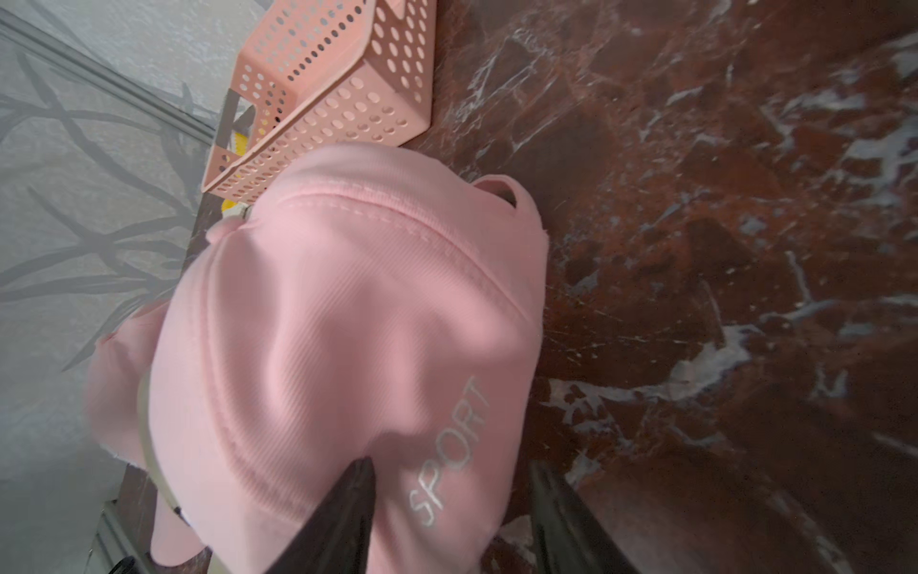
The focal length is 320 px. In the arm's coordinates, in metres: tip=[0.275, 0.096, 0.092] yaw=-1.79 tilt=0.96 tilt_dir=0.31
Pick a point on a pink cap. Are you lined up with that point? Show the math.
Pink cap: at (352, 336)
Going straight down, the gripper lands at: (450, 473)
Error right in the picture ≈ -0.017 m
Error up in the picture ≈ 0.036 m
Picture right, in the arm's axes = (cos(yaw), sin(yaw)) = (cos(-1.79), sin(-1.79)) = (-0.217, -0.976)
Picture up, in the arm's axes = (-sin(yaw), cos(yaw)) = (0.976, -0.217)
Move = error right × picture right + error up × picture up = -0.017 × (-0.217, -0.976) + 0.036 × (0.976, -0.217) = (0.039, 0.009) m
New position = tip + move = (0.275, 0.096) + (0.039, 0.009) = (0.314, 0.105) m
Distance to move = √(0.039² + 0.009²) = 0.040 m
Lined up (within 0.02 m)? 0.040 ≥ 0.02, so no
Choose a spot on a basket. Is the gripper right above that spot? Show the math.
Basket: at (336, 78)
Going straight down, the gripper lands at: (450, 473)
Error right in the picture ≈ -0.103 m
Error up in the picture ≈ 0.220 m
Picture right, in the arm's axes = (cos(yaw), sin(yaw)) = (cos(-1.79), sin(-1.79)) = (-0.217, -0.976)
Picture up, in the arm's axes = (-sin(yaw), cos(yaw)) = (0.976, -0.217)
Move = error right × picture right + error up × picture up = -0.103 × (-0.217, -0.976) + 0.220 × (0.976, -0.217) = (0.237, 0.053) m
New position = tip + move = (0.275, 0.096) + (0.237, 0.053) = (0.512, 0.149) m
Distance to move = √(0.237² + 0.053²) = 0.243 m
Lined up (within 0.02 m)? 0.243 ≥ 0.02, so no
